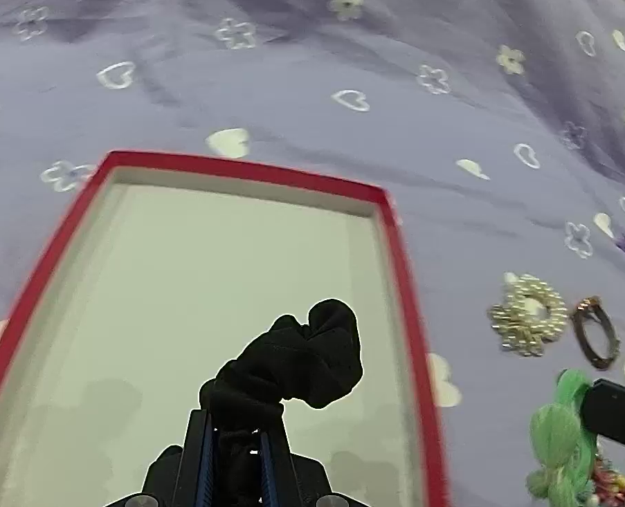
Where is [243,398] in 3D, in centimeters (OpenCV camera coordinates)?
(-1.8, 3.8, 10.8)

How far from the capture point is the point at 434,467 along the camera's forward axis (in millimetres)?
176

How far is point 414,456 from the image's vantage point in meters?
0.194

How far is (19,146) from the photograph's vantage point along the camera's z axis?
0.953ft

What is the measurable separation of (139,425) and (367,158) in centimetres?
30.0

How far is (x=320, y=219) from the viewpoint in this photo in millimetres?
322

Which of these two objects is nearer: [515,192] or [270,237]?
[270,237]

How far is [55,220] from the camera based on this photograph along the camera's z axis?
251 mm

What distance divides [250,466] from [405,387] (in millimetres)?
143

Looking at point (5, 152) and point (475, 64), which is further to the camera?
point (475, 64)

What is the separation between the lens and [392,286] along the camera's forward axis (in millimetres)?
277

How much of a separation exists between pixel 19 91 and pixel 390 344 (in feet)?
1.331

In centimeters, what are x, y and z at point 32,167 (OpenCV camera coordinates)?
(-21.3, -7.6, 27.9)

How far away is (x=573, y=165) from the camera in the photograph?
528 mm

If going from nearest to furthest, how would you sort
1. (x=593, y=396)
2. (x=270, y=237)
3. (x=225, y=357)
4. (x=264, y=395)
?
(x=264, y=395), (x=593, y=396), (x=225, y=357), (x=270, y=237)

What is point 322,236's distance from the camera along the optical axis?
0.309 meters

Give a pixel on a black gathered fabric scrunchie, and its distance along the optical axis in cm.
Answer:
[299,356], 11.6 cm

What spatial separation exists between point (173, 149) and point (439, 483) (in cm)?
31.4
